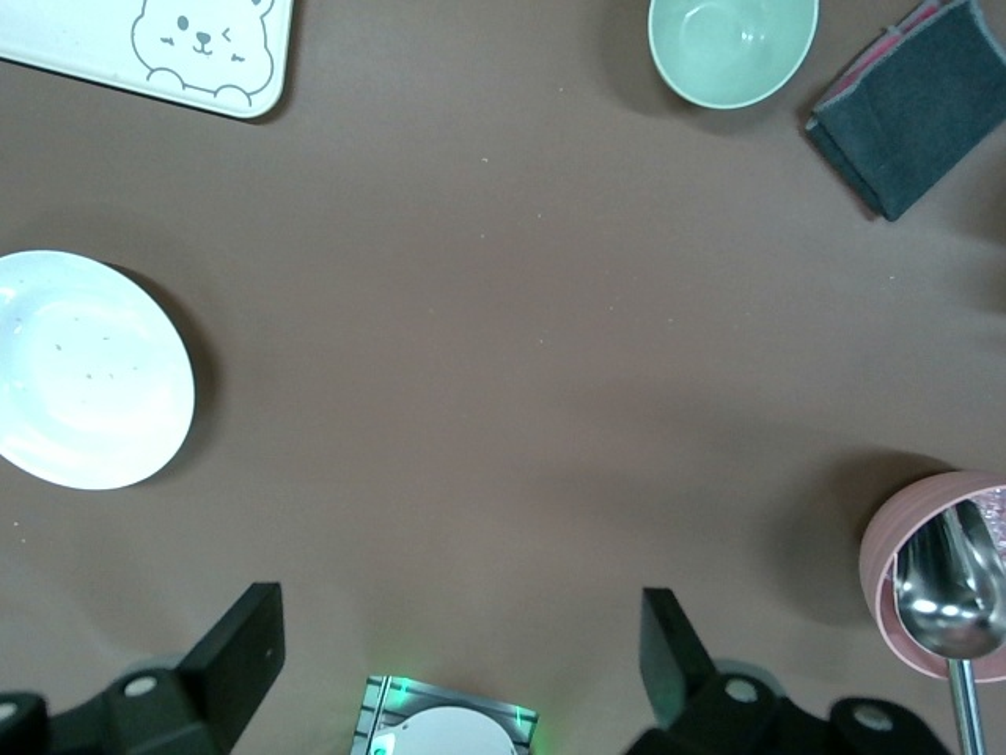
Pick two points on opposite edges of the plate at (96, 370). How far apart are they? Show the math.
Real size ≈ 21.4 cm
Edges: (97, 263), (97, 488)
Apparent size = 488 - 263 = 225 px
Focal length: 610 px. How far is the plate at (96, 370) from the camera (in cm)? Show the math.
Depth = focal length · real size / apparent size = 610 · 21.4 / 225 = 58.0 cm
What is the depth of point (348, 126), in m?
0.51
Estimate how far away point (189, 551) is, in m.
0.64
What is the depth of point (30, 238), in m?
0.55
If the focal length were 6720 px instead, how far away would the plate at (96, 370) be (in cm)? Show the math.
Depth = focal length · real size / apparent size = 6720 · 21.4 / 225 = 639.1 cm
